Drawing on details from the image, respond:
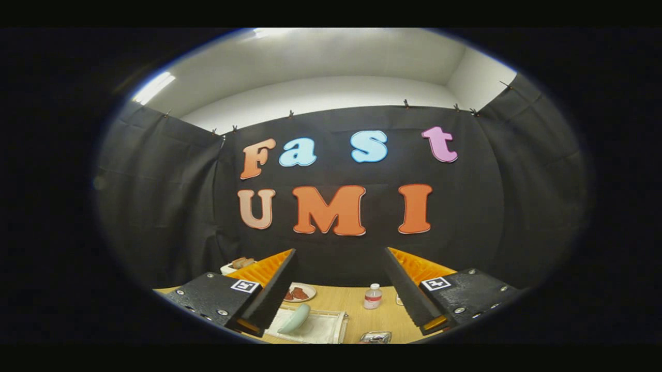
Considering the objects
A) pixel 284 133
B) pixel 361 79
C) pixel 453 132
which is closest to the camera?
pixel 453 132

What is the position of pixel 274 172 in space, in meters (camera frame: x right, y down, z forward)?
(-0.353, -0.135, 0.920)

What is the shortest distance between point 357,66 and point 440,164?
1594mm

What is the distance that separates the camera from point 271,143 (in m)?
0.947

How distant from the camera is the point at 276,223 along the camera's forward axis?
0.887 meters

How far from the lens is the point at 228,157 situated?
1.026 metres

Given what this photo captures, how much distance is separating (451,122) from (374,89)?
1.066 meters

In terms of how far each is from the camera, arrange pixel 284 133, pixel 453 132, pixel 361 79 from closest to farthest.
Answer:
pixel 453 132 < pixel 284 133 < pixel 361 79

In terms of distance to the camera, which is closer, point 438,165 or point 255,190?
point 438,165

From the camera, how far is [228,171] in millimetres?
1011

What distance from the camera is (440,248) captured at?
2.293ft

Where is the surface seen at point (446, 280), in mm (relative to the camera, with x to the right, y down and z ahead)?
(63, 57, 69)

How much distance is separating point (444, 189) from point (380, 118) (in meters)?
0.544

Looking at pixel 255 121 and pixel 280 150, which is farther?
pixel 255 121

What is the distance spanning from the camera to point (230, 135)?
1.037 meters

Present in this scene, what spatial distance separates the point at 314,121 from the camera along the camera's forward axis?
899mm

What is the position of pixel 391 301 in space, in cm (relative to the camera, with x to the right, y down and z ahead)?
(23.3, 52.9, 54.4)

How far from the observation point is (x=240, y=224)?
968 millimetres

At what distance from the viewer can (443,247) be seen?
2.285 feet

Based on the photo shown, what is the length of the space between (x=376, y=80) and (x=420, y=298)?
6.774ft

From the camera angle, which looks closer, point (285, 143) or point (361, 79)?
point (285, 143)

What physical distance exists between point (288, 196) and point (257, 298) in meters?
0.844

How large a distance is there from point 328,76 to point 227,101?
134.3 centimetres
